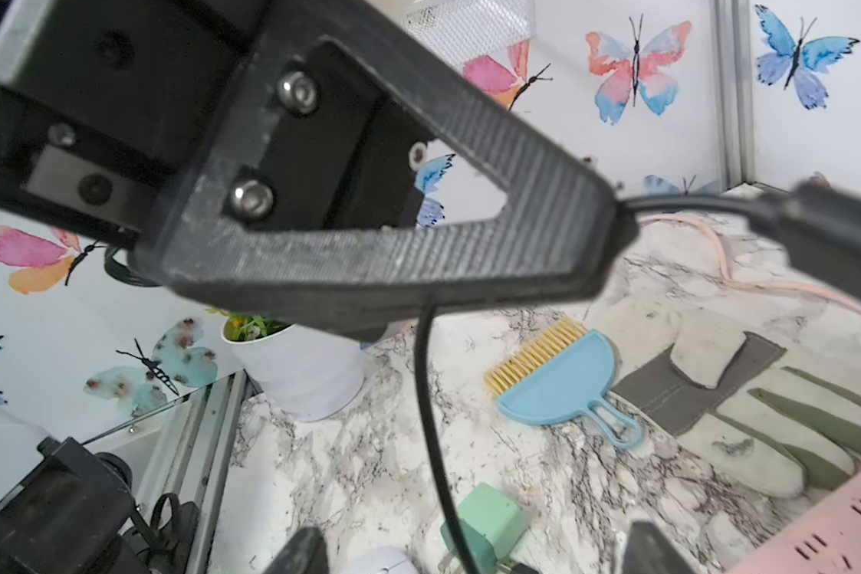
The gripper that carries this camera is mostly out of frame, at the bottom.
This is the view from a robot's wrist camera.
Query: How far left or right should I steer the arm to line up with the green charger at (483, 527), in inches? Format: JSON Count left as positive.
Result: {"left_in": -0.5}
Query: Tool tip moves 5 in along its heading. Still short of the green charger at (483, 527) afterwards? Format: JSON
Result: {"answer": true}
